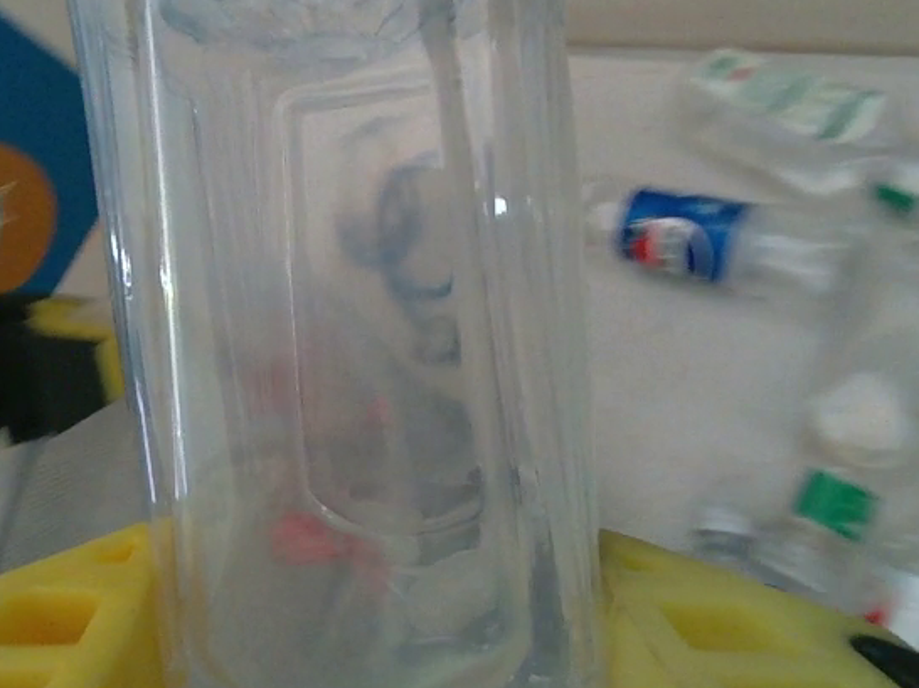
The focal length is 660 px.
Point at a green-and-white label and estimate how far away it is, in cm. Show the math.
Location: (820, 108)
Opposite edges: (697, 71), (875, 124)
Size in pixels = sqrt((875 - 697)^2 + (124 - 71)^2) = 186 px
True size: about 11.6 cm
Distance from the camera = focal length * true size / size in pixels = 660 * 11.6 / 186 = 41.2 cm
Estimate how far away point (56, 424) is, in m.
0.336
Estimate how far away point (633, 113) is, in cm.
55.9
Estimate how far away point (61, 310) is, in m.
0.350
